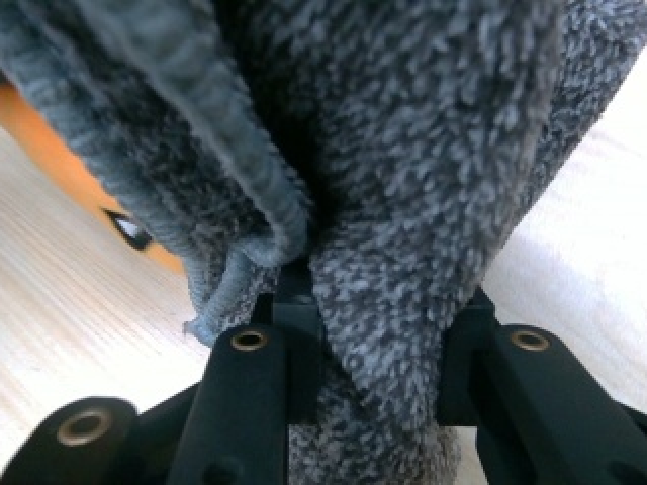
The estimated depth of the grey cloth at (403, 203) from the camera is 6.5 cm.
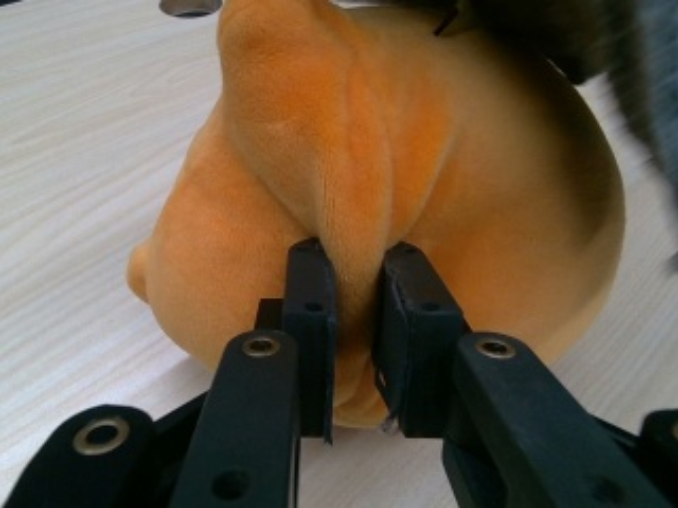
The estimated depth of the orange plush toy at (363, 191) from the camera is 9.2 cm.
